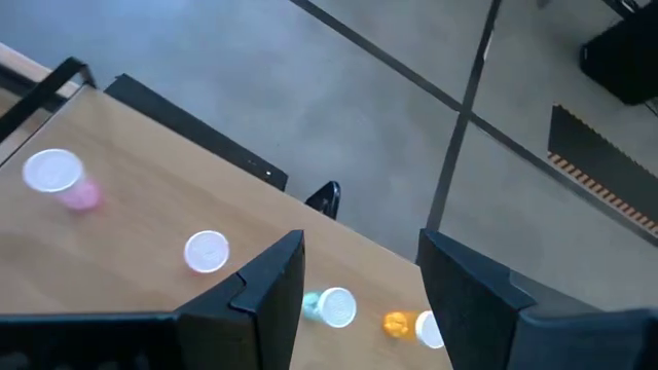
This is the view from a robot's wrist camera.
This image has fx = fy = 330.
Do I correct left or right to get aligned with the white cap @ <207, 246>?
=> Left
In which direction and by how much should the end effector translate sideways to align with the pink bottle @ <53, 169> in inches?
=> Left by 6.9 inches
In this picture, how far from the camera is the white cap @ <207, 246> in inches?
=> 8.3 inches
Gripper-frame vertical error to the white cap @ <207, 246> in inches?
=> Down by 2.1 inches
